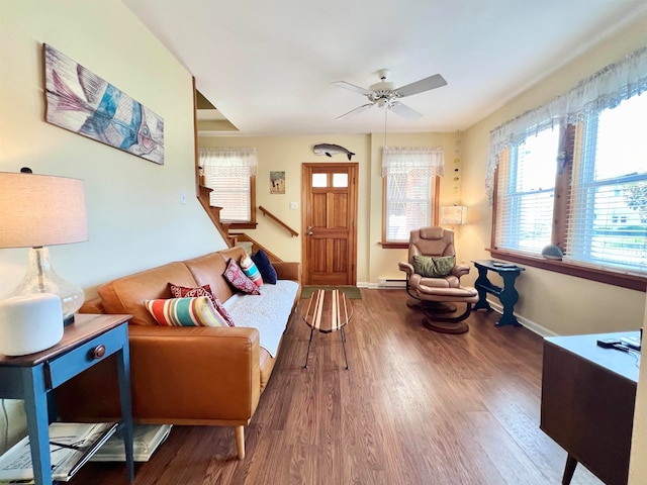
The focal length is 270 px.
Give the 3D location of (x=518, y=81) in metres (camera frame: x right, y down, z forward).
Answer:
(1.99, -1.65, 2.71)

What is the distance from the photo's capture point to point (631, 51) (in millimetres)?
1902

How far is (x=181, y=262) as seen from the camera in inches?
83.2

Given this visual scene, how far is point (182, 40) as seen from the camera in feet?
6.84

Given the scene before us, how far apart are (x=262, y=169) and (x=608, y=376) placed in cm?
445

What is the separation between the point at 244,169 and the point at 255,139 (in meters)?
0.53

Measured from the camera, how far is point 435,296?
2797 millimetres

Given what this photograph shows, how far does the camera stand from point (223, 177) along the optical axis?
4523 millimetres

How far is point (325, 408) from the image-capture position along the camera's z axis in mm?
1643

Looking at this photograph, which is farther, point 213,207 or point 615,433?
point 213,207

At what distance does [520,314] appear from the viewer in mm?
2988

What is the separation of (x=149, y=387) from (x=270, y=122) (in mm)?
3575

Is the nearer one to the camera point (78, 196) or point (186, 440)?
point (78, 196)

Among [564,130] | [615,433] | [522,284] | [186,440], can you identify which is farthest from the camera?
[522,284]

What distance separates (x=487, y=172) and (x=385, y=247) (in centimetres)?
179

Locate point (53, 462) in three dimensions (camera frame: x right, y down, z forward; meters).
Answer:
(-1.02, 0.83, 1.00)

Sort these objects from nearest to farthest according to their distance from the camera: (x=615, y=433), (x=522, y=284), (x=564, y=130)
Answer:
(x=615, y=433), (x=564, y=130), (x=522, y=284)

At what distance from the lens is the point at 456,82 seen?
273 centimetres

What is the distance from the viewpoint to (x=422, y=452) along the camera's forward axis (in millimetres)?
1342

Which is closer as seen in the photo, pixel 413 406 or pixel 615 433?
pixel 615 433

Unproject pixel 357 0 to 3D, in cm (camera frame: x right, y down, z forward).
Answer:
(22, -154, 169)

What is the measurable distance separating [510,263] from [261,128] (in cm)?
388

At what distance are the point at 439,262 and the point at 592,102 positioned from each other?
2002 mm
